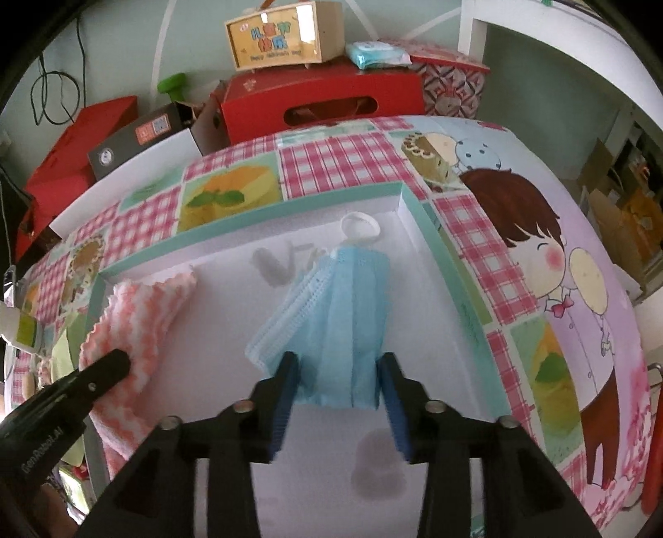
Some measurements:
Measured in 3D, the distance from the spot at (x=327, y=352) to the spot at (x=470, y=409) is 9.5 centimetres.
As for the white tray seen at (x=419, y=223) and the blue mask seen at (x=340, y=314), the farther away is the white tray.
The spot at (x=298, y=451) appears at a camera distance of 12.6 centimetres.
